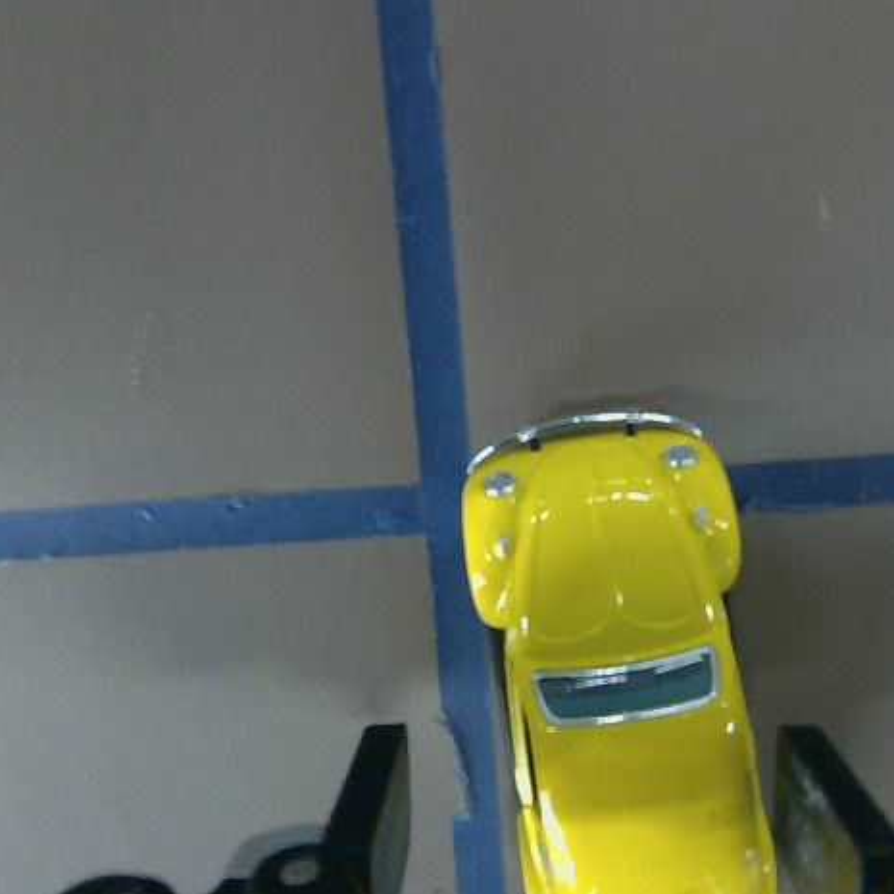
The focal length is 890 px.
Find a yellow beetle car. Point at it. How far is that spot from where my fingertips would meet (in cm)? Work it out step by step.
Where the fingertips would meet: at (589, 768), depth ≈ 16.0 cm
Yellow beetle car: at (608, 620), depth ≈ 14.0 cm
Forward = object depth − fingertip depth = 14.0 − 16.0 = -2.0 cm
Right of the fingertips ≈ 0.1 cm
Down from the fingertips ≈ -3.1 cm
Distance = √(forward² + right² + down²) = √((-2.0)² + 0.1² + (-3.1)²) = 3.7 cm
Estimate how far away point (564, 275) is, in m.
0.165
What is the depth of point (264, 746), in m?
0.178
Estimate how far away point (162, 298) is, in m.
0.165
